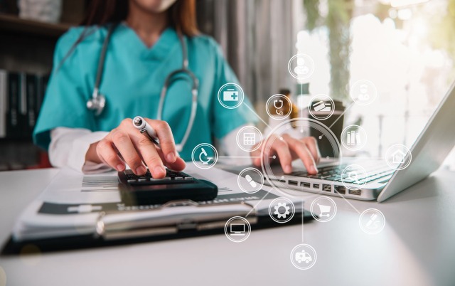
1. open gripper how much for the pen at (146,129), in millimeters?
Looks like 14 millimeters.
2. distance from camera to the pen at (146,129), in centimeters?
54.4 centimeters from the camera.
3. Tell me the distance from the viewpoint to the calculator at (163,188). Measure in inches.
Maybe 18.0 inches.
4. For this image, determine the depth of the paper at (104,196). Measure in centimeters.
About 47.7 centimeters.
